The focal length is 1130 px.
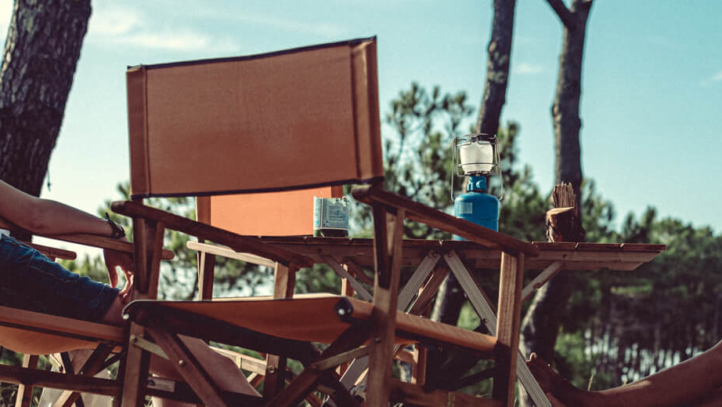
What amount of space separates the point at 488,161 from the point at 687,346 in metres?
14.6

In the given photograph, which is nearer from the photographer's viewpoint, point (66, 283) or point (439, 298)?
point (66, 283)

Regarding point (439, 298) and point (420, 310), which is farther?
point (439, 298)

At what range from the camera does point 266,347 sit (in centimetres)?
241

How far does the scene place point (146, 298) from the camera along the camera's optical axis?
7.95 ft

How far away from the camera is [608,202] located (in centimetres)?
1239

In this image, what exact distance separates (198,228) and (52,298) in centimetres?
55

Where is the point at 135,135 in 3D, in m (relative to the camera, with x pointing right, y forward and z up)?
(-0.51, 2.65, 0.16)

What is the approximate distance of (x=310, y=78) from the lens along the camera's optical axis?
2388 millimetres

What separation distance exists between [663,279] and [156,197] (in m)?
15.1

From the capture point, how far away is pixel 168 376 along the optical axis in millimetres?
2784

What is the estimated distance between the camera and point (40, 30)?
17.4 feet

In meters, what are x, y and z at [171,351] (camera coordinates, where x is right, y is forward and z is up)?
(-0.36, 2.27, -0.29)

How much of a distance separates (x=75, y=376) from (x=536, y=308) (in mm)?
5453

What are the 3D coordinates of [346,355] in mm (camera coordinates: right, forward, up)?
(-24, 2080, -276)

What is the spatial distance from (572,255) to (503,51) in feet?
14.9

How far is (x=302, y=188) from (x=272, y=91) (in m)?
0.22

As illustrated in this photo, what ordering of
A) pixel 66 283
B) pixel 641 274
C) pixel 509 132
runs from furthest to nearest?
1. pixel 641 274
2. pixel 509 132
3. pixel 66 283

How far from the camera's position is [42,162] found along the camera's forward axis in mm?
5319

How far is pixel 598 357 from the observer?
1481 cm

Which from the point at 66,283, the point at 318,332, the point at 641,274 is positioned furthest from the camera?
the point at 641,274

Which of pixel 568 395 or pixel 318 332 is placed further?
pixel 568 395

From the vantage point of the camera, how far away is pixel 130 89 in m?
2.65
